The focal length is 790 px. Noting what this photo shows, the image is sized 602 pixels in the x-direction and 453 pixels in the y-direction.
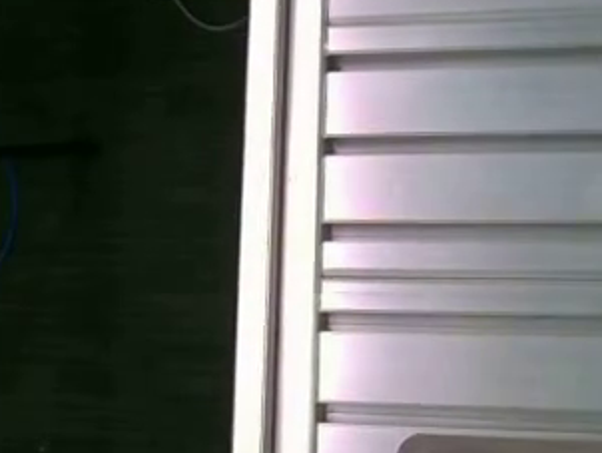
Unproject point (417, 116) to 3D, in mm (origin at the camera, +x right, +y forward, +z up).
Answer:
(51, 354, 48)

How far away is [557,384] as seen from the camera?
330 mm

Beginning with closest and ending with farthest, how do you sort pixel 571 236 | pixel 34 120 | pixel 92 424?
pixel 571 236 < pixel 92 424 < pixel 34 120

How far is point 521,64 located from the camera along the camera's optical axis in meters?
0.35

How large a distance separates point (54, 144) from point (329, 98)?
0.97m

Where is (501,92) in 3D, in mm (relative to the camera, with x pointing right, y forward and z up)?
(88, 351, 58)

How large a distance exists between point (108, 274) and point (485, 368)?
0.95m

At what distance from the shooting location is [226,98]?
1.23 meters

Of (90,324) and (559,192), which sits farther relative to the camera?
(90,324)

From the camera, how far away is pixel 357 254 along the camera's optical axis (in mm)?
349

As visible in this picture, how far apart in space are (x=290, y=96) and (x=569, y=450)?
0.19 metres

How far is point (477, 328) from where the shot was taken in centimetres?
33.9

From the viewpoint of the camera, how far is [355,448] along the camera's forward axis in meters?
0.34

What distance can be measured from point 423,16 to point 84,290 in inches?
37.37

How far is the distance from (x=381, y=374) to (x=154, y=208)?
915mm

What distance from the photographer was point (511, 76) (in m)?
0.35

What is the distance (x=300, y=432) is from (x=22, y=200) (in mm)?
1006

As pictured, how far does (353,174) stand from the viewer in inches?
13.90

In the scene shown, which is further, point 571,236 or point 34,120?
point 34,120

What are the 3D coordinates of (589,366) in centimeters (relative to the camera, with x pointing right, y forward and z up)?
(12.1, 33.1, -5.9)

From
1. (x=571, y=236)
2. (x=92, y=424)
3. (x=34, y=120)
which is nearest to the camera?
(x=571, y=236)

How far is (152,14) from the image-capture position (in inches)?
49.71

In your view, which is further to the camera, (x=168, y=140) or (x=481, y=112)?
(x=168, y=140)
